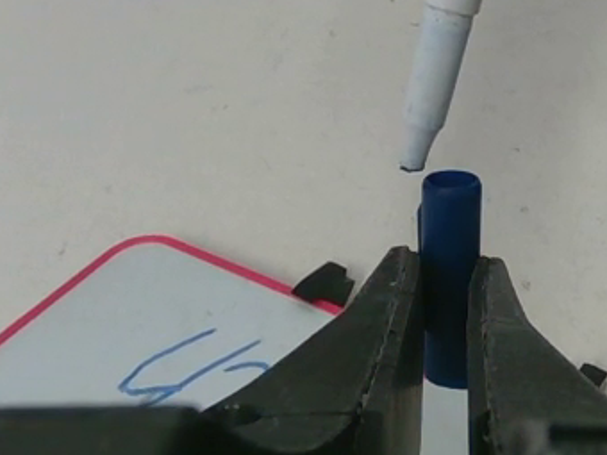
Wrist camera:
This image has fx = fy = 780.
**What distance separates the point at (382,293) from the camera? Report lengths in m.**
0.120

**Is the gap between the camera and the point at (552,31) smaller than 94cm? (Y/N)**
Y

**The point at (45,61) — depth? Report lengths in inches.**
24.3

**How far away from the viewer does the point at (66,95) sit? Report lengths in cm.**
59.5

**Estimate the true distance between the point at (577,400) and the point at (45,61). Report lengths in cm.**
59.8

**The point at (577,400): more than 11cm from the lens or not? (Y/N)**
N

